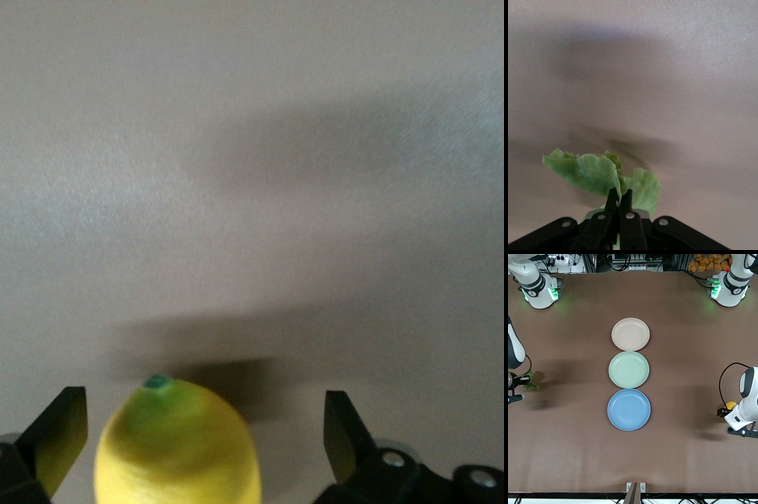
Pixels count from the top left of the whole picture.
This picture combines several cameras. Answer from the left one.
Question: Looking at the image, how far left or right of the fingertips is the lemon at (178, 446)? Give it in cm.
Answer: 0.6 cm to the left.

